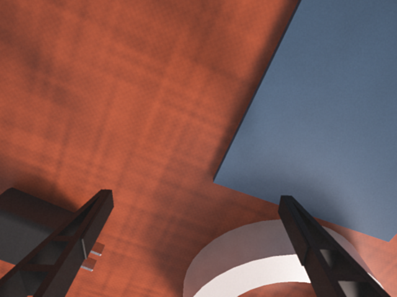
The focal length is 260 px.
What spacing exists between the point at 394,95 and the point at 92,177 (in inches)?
5.51

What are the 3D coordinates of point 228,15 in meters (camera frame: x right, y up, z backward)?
(0.011, 0.051, -0.098)

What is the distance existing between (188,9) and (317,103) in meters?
0.064

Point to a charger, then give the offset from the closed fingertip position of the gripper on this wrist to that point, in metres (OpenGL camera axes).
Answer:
[31,226], offset (-0.075, -0.014, -0.013)

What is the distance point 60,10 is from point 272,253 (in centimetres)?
13.4

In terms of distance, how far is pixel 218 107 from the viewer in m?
0.113

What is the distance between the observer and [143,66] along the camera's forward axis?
10.6 cm

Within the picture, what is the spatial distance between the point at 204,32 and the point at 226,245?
10.2 centimetres

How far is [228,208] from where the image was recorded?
135 mm

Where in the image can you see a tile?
[325,118]

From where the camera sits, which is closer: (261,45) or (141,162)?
(261,45)

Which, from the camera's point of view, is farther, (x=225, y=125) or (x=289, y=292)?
(x=289, y=292)

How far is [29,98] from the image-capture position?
11.2 centimetres

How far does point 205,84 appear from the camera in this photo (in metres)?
0.109

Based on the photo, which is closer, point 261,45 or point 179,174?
point 261,45

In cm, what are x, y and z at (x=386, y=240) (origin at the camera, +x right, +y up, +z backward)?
(10.1, -4.9, -13.9)

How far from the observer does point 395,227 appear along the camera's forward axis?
0.135m

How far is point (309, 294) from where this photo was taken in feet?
0.532

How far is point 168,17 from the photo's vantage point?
0.099m
